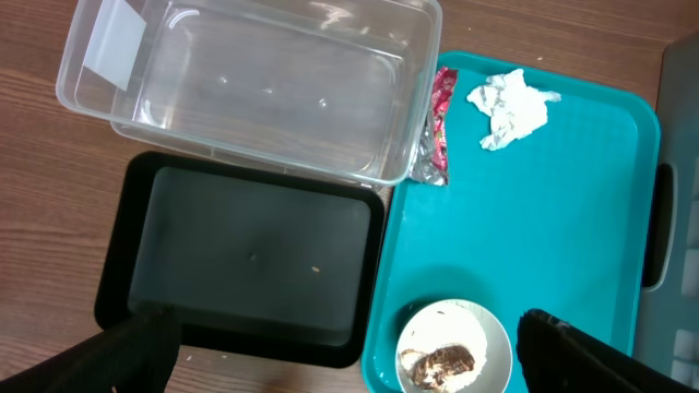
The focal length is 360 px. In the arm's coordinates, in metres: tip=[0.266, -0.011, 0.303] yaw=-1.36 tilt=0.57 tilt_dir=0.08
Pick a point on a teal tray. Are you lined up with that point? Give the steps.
Teal tray: pixel (546, 218)
Spot straight below the gripper: (326, 255)
Offset right in the picture ≈ 0.262 m
Offset up in the picture ≈ 0.046 m
Picture right, in the arm's axes = (cos(yaw), sin(yaw)) = (cos(-1.36), sin(-1.36)) = (0.209, -0.978)
Picture up, in the arm's axes = (-sin(yaw), cos(yaw)) = (0.978, 0.209)
Move = offset right × picture right + offset up × picture up = 0.262 × (0.209, -0.978) + 0.046 × (0.978, 0.209) = (0.100, -0.247) m
Target = tip + move = (0.266, -0.011) + (0.100, -0.247) = (0.366, -0.258) m
Length of the move = √(0.100² + (-0.247)²) = 0.266 m
Lined up (within 0.02 m)? 0.266 ≥ 0.02, so no
